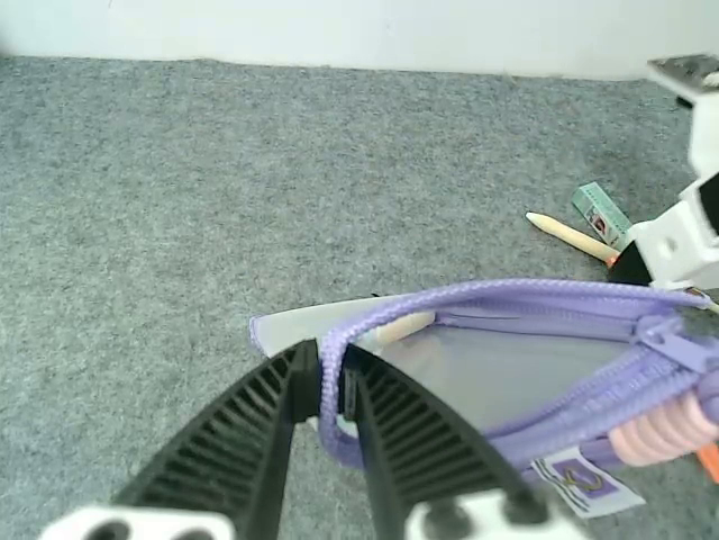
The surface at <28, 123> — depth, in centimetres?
41.8 cm.

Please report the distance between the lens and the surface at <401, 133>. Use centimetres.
44.3 cm.

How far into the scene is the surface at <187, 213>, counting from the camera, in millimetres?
378 mm.

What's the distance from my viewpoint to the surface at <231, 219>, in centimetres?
37.9 cm.

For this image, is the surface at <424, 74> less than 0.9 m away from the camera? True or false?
True.

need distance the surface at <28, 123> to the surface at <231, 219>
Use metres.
0.199 m.

